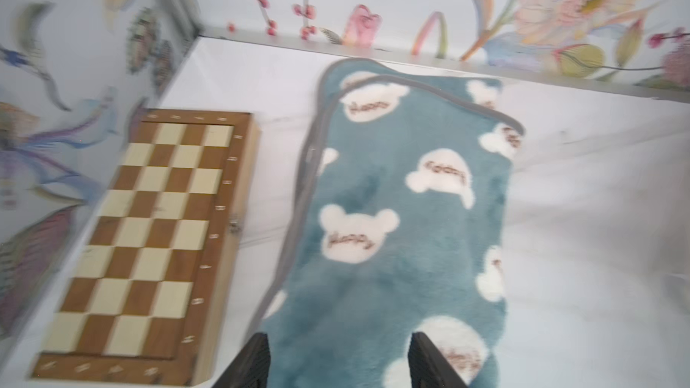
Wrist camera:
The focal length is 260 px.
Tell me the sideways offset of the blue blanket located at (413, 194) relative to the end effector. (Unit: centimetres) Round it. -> 6cm right or so.
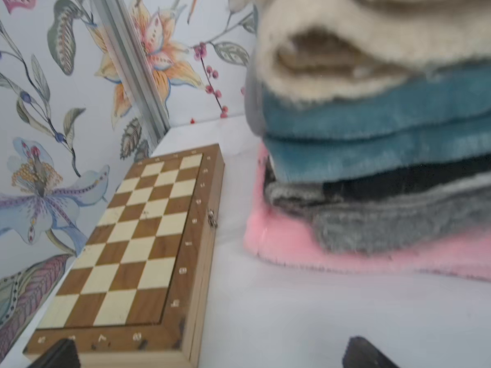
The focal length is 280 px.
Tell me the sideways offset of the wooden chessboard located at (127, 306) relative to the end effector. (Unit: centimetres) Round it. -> 6cm left or so.
